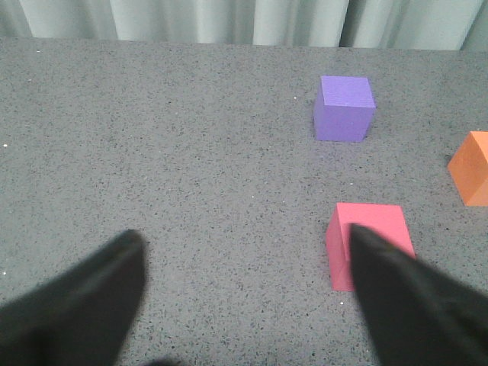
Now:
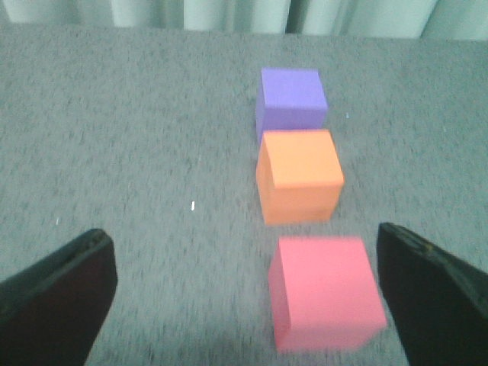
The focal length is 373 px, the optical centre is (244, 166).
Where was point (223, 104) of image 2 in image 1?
[286, 105]
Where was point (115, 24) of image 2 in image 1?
[199, 41]
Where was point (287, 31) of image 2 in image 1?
[340, 45]
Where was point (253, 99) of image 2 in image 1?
[312, 101]
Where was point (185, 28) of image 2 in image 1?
[254, 44]
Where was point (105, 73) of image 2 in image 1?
[193, 81]
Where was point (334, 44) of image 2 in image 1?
[381, 55]
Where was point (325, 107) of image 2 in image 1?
[373, 108]
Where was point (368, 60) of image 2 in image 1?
[412, 69]
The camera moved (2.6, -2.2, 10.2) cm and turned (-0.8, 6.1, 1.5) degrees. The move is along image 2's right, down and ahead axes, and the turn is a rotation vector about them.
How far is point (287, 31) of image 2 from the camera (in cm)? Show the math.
In image 1: (340, 45)
Lens distortion: small
Corrected for the turn = (340, 45) rotated by (0.8, -6.1, -1.5) degrees = (296, 40)
Shift in x = 296 − 287 = 9 px, too small to triangulate
Depth ≈ 56.6 cm
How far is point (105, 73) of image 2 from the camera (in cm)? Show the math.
In image 1: (193, 81)
Lens distortion: small
Corrected for the turn = (193, 81) rotated by (0.8, -6.1, -1.5) degrees = (149, 76)
Shift in x = 149 − 105 = 44 px
Pixels from centre = 149 − 244 = -95 px
Depth = (focal length × move right − pixels from centre × move ahead) ÷ shift = (373 × 2.6 − (-95) × 10.2) ÷ 44 = (969.8 − (-969)) ÷ 44 = 1938.8 ÷ 44 = 44.1 cm
